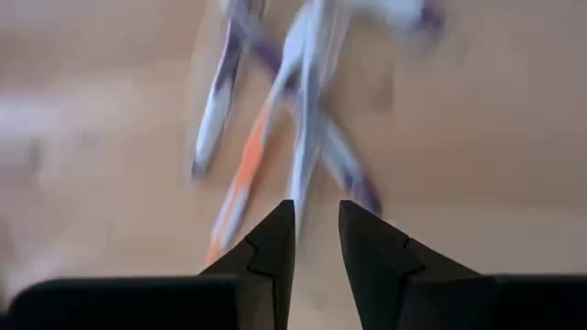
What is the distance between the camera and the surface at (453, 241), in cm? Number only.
14.4
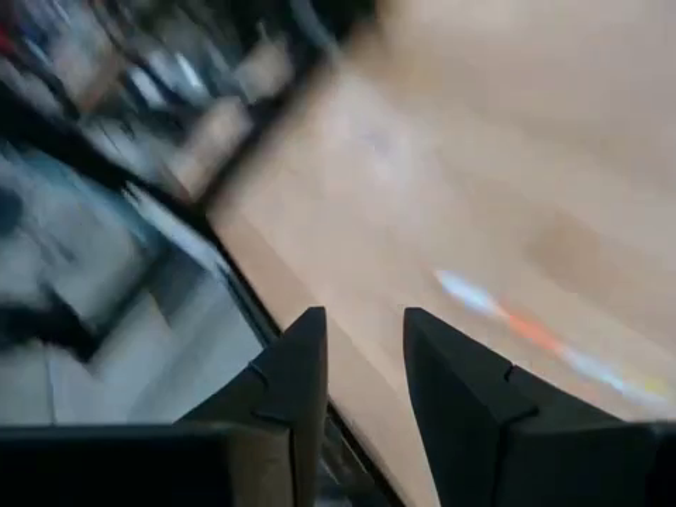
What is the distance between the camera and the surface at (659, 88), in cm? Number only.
32.4
